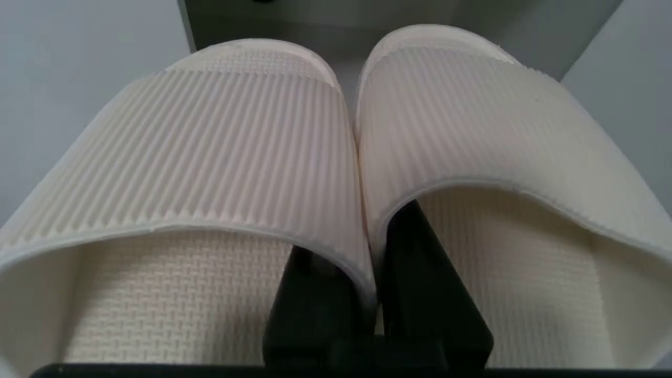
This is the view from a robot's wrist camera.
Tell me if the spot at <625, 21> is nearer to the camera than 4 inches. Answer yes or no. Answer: no
